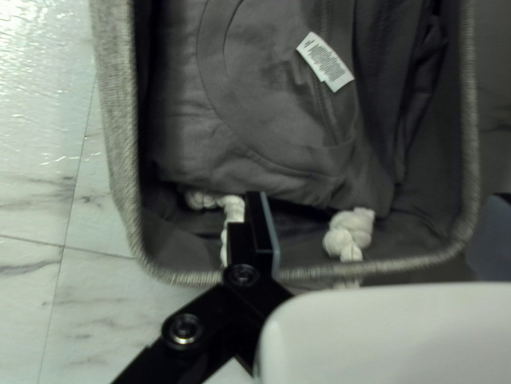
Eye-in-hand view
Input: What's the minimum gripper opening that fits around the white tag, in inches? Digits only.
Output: 0.7
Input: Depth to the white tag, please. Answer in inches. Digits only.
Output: 10.3
